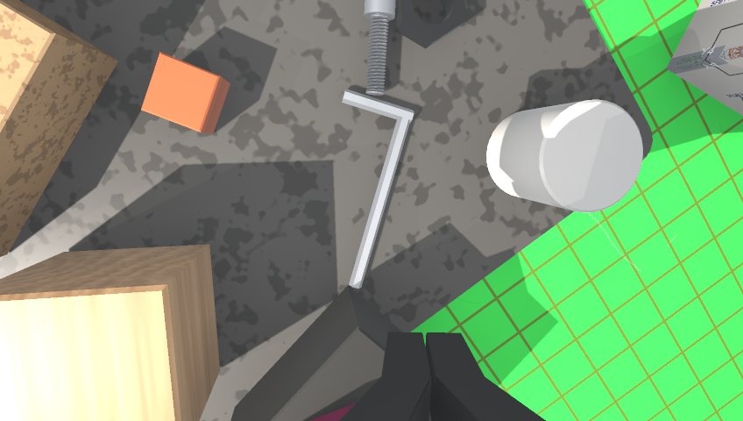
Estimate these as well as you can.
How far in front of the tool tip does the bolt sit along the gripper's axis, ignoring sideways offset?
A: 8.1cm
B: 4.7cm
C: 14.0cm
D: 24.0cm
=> A
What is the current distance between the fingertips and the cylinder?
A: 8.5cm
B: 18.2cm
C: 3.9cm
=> A
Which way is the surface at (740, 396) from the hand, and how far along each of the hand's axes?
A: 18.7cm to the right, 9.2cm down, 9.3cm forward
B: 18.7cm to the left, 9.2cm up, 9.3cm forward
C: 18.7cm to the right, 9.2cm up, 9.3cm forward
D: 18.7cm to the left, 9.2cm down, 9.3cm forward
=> A
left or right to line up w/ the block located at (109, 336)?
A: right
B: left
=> B
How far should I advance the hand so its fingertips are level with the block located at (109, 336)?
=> 0.8cm
